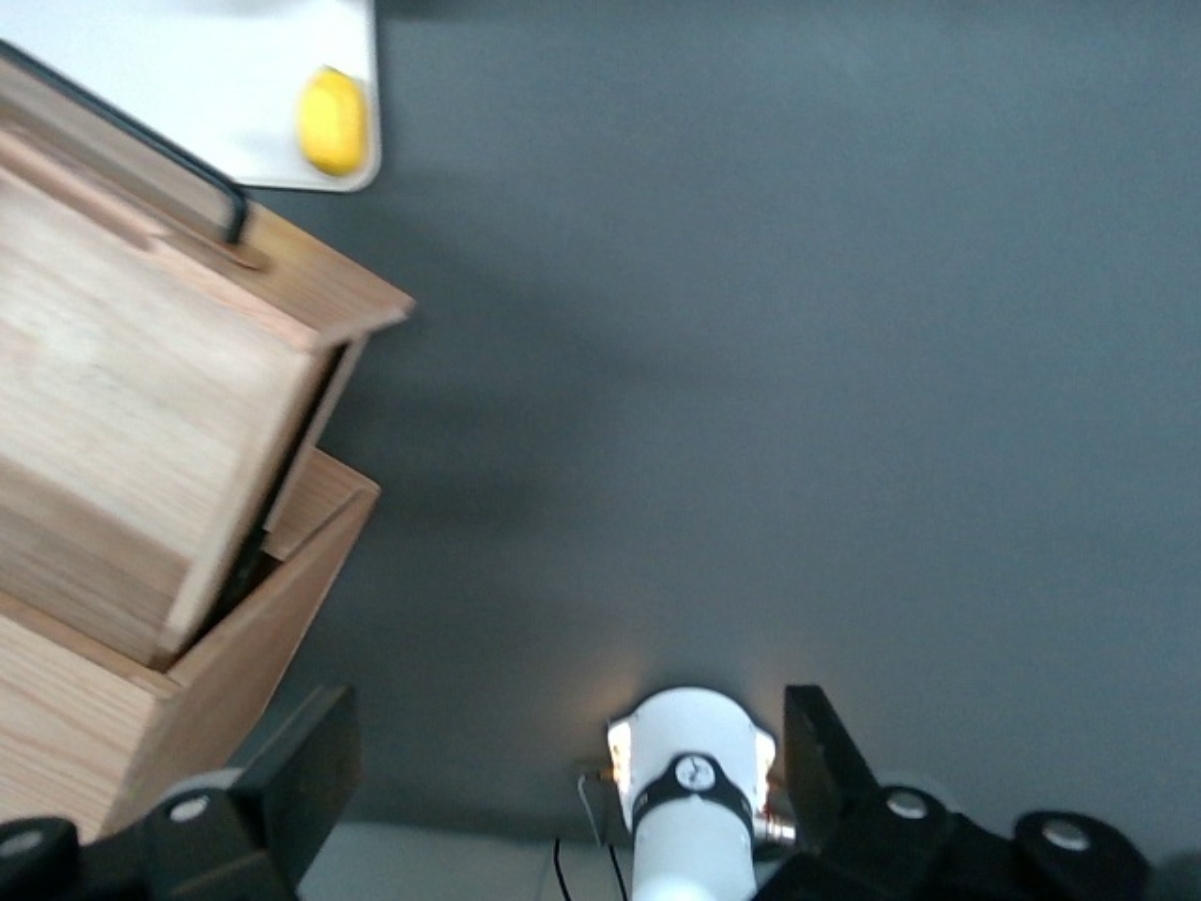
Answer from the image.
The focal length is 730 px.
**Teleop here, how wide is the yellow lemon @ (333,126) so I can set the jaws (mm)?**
About 52mm.

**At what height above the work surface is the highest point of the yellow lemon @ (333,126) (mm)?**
About 37mm.

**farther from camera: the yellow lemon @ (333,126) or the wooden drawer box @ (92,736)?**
The yellow lemon.

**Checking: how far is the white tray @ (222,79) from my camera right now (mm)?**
About 608mm.

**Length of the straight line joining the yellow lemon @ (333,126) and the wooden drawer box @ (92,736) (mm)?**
About 473mm.

